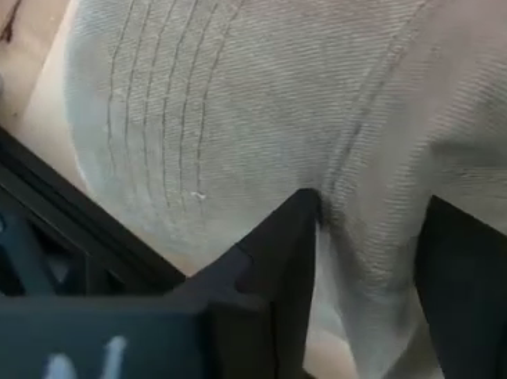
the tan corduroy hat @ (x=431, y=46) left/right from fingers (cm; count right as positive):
+1.4
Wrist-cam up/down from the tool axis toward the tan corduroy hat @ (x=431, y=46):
up
